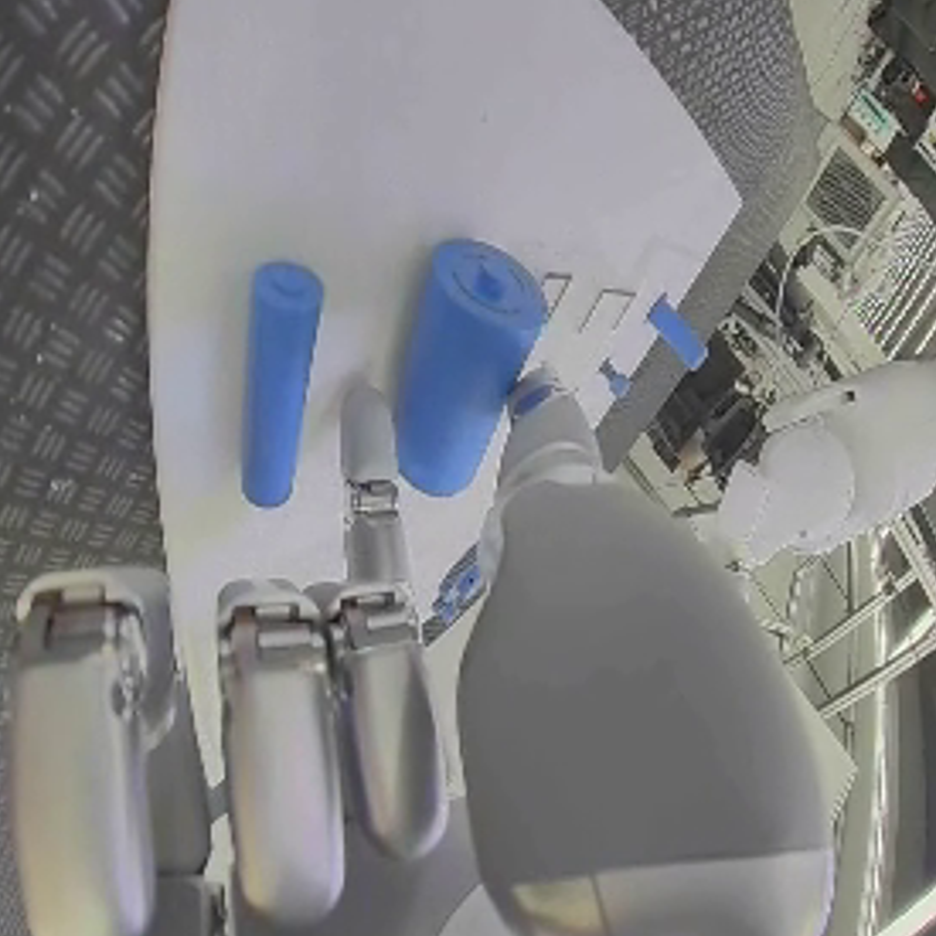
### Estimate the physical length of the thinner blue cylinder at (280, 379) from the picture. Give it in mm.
That's around 49 mm.

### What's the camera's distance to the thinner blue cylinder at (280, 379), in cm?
Somewhere near 8.8 cm.

